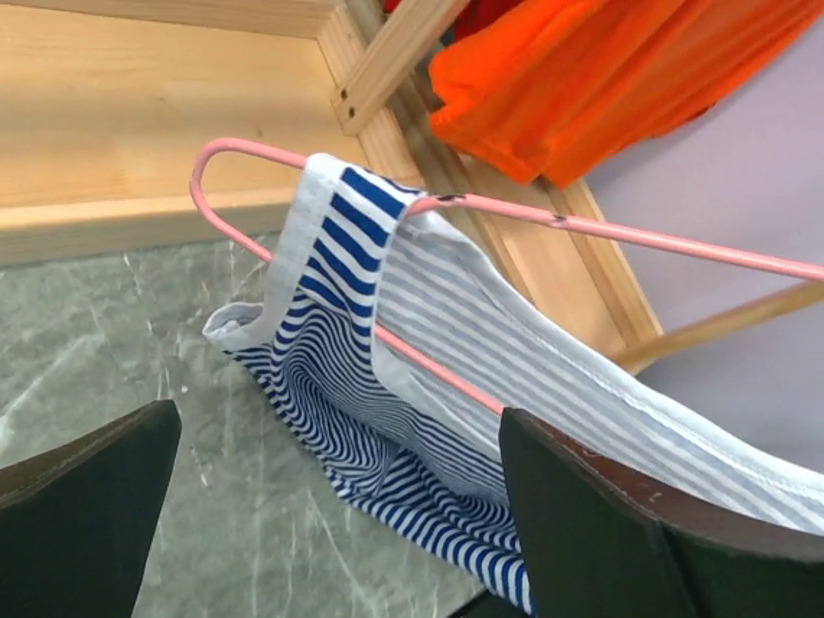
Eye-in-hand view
Depth-wise, along the approach, the orange garment at (569, 80) lies in front of the fingers by 35.8 cm.
To center on the orange garment at (569, 80), the arm must translate right.
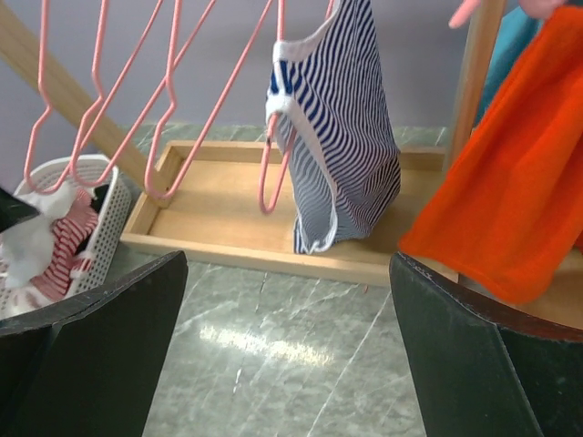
Depth-wise, along the approach, the striped fabric at (324, 93) lies in front of the fingers by 17.9 cm.
To center on the orange garment at (503, 220), the arm must translate right.
